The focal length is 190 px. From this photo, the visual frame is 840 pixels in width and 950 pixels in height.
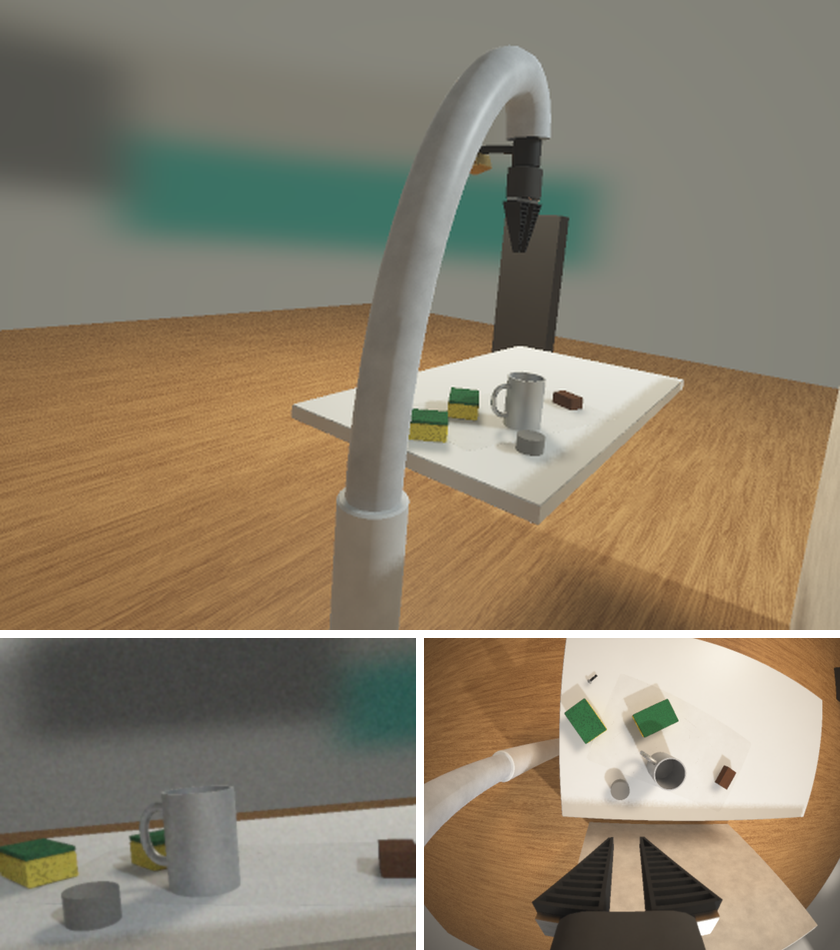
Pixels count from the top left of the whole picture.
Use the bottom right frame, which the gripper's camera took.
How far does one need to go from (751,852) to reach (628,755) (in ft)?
3.18

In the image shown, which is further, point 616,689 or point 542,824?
point 542,824

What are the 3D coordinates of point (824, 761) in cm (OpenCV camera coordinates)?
(201.1, -32.5, 117.9)

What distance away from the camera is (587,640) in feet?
1.14

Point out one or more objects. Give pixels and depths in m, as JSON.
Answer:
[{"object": "block", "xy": [726, 777], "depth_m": 0.471}, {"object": "cylinder", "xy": [620, 789], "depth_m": 0.461}, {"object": "mug", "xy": [665, 770], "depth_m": 0.475}, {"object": "bolt", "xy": [591, 679], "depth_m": 0.380}, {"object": "sponge", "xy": [586, 721], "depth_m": 0.389}]

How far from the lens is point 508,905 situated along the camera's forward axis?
4.849 ft

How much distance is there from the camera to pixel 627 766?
0.47 metres

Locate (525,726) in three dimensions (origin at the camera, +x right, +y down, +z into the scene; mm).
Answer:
(-635, -411, 943)

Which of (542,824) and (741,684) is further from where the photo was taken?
(542,824)

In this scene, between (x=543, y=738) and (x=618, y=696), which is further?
(x=543, y=738)

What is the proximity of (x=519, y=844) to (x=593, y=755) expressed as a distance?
118.5 centimetres

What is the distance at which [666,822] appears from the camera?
122.4 centimetres

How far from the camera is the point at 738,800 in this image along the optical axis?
20.83 inches

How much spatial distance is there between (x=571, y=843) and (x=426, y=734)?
1.63 m

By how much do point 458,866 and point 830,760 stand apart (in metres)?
4.21

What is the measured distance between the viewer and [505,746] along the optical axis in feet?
3.18

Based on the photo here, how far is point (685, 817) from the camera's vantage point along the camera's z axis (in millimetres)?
532

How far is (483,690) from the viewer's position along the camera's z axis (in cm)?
81.7
